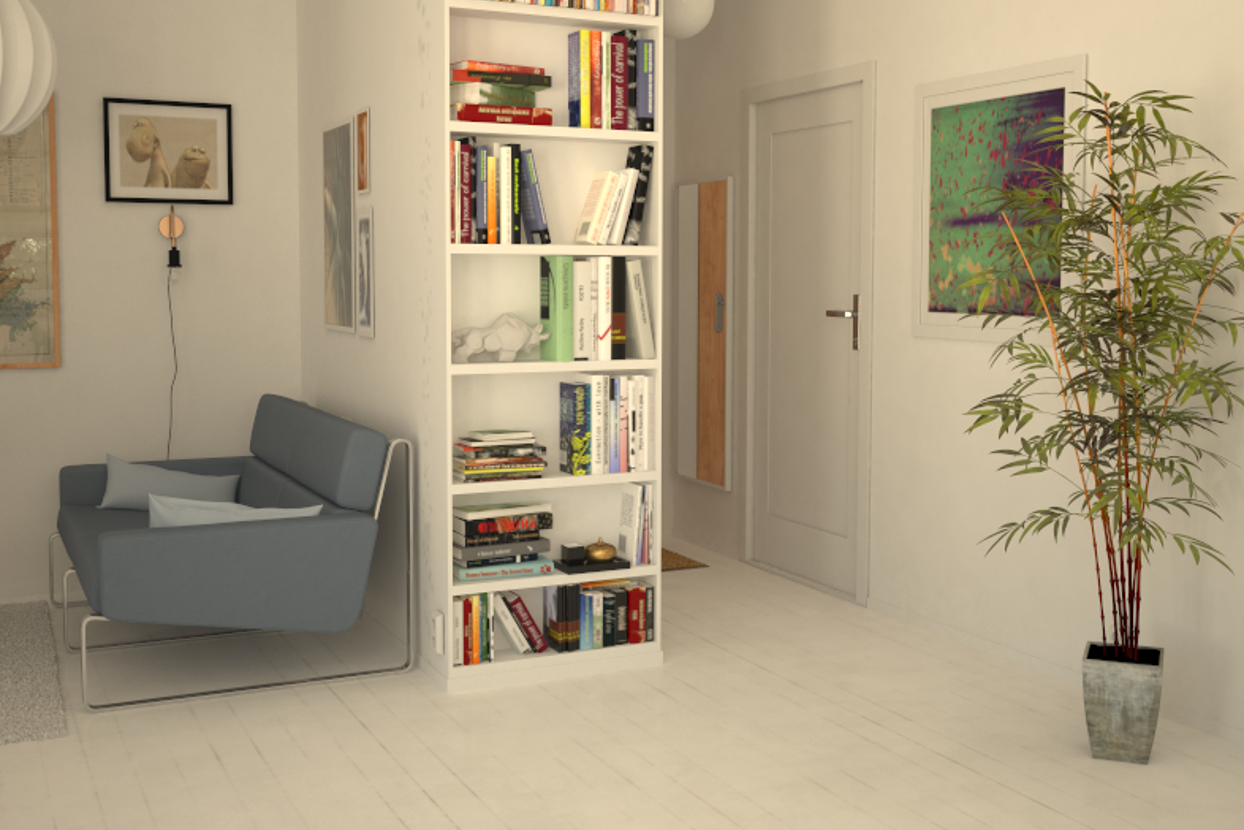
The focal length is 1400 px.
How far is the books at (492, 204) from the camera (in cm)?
425.7
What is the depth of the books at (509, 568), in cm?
437.6
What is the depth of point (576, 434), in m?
4.421
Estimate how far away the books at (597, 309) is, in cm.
446.1
